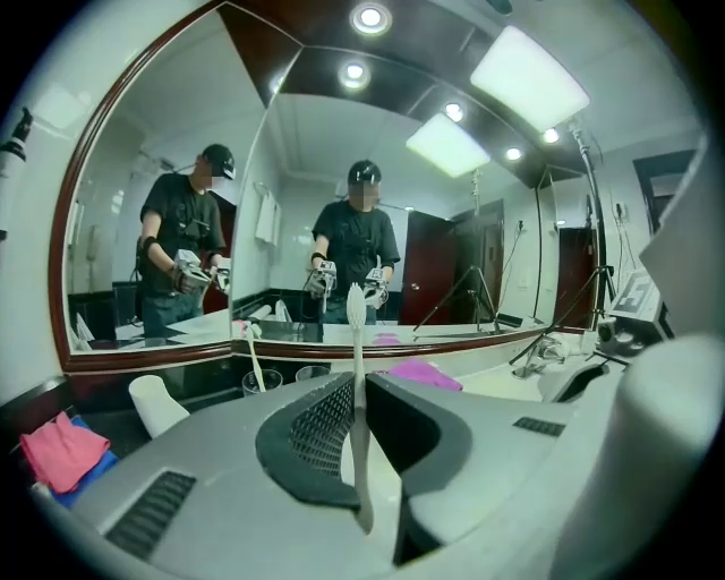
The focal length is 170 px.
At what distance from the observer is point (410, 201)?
1.901 metres

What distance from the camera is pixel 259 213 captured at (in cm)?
112.0

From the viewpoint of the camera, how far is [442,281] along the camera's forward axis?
197.6 cm

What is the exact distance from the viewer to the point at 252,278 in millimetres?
1134

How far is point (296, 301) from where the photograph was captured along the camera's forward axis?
1730 millimetres

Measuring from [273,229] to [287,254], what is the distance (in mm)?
396

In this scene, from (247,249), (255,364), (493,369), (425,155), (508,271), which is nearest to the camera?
(255,364)

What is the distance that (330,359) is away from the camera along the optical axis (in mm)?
370

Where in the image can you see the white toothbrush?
(359, 352)

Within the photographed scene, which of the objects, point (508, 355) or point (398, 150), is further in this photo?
point (398, 150)

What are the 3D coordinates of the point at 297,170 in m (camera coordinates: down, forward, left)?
(-1.232, 1.554, 0.652)

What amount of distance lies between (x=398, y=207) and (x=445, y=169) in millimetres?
1023

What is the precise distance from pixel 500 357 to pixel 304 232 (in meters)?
1.830

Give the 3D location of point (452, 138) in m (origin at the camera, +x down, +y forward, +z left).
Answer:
(-0.745, 0.634, -0.474)

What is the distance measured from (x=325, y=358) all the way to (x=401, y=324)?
1661 mm

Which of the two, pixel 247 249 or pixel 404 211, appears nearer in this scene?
pixel 247 249

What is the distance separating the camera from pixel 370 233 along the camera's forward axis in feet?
3.205

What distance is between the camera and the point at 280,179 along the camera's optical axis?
1466 millimetres
